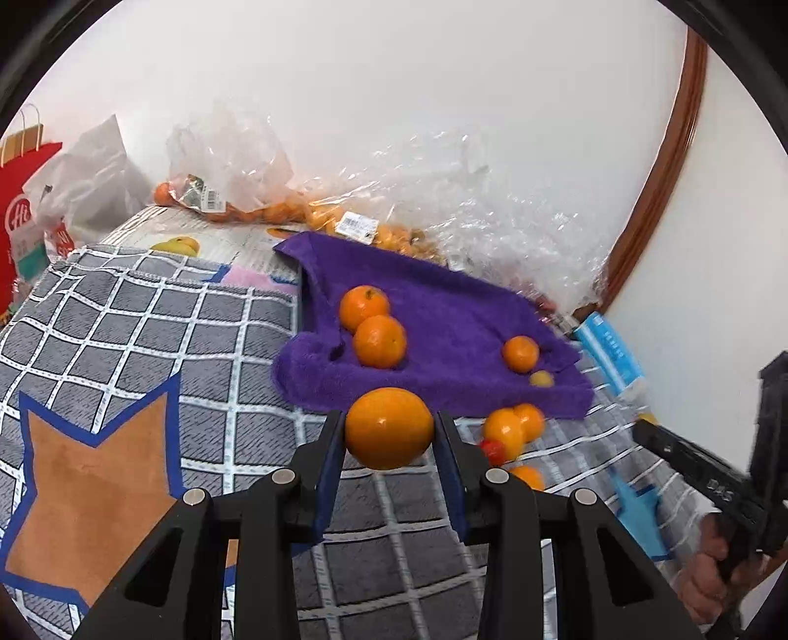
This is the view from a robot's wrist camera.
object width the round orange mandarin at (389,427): 3 cm
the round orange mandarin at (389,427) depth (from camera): 10 cm
